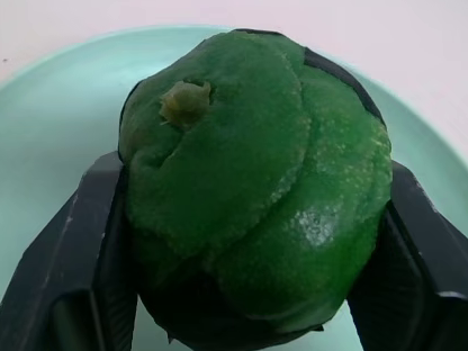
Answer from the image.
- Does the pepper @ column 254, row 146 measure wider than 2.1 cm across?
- Yes
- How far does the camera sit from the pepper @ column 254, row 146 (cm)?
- 6.3 cm
